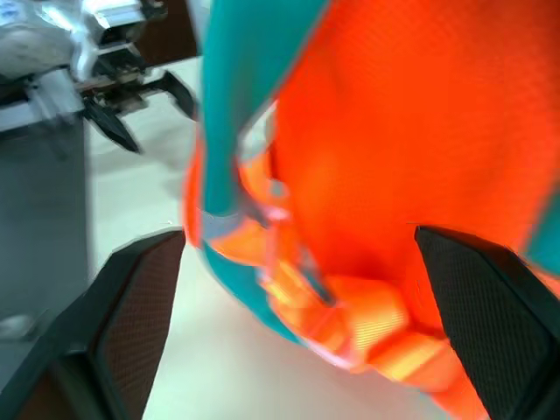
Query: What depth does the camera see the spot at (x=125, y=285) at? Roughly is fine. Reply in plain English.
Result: The depth is 0.07 metres.
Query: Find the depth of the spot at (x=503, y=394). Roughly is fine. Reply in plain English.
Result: The camera is 0.07 metres from the spot at (x=503, y=394).
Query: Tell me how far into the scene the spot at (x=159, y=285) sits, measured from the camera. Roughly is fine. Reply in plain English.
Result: It's about 0.08 metres away.
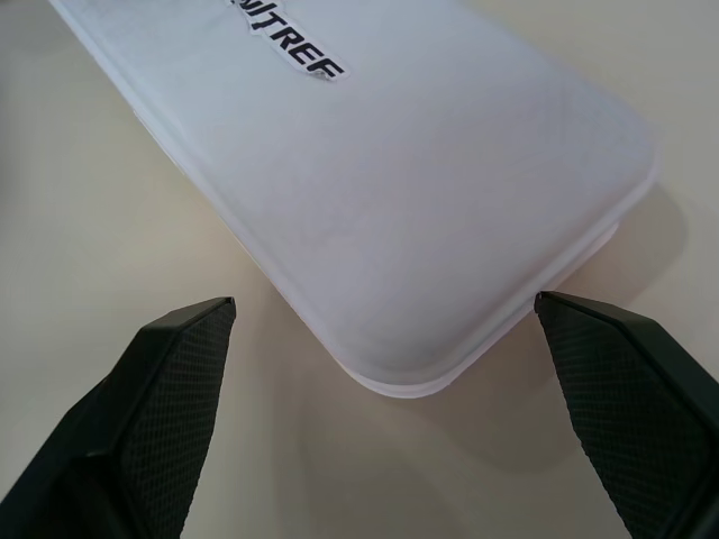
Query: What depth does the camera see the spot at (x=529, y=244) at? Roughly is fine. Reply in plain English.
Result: The depth is 0.09 metres.
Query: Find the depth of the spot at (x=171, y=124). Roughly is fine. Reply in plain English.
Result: The camera is 0.13 metres from the spot at (x=171, y=124).
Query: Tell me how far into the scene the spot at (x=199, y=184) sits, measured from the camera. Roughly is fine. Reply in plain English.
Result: It's about 0.12 metres away.
